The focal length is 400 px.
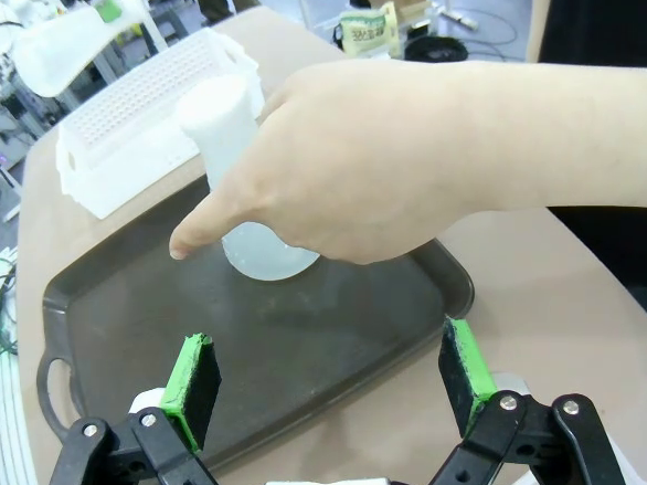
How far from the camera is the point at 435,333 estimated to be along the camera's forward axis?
30.2cm

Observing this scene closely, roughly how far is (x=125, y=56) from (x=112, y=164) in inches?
125.28

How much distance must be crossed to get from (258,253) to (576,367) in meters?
0.28

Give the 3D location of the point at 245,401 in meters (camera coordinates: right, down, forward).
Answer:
(-0.065, 0.132, 0.311)

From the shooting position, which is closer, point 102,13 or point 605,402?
point 605,402

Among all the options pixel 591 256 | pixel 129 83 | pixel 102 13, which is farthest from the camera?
pixel 129 83

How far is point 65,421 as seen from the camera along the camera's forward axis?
1.075 ft

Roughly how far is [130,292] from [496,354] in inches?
14.36

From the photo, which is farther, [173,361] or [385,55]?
[385,55]

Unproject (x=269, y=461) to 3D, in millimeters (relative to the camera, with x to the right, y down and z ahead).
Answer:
(-42, 173, 283)

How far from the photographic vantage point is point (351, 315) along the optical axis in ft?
1.10

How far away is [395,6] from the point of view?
183.6 centimetres

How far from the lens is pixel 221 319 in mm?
358

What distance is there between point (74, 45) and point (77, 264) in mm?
266

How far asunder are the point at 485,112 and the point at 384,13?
1.90m

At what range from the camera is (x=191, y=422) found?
3.94 inches

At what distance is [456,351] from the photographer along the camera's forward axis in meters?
0.11

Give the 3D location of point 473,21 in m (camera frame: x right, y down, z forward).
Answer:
(0.918, -1.354, 2.082)

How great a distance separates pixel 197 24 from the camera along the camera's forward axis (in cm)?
300.8

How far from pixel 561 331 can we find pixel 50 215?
67.4cm

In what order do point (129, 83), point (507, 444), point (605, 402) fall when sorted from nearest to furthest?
1. point (507, 444)
2. point (605, 402)
3. point (129, 83)

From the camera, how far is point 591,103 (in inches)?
4.58

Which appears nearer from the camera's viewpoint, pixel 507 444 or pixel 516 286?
pixel 507 444
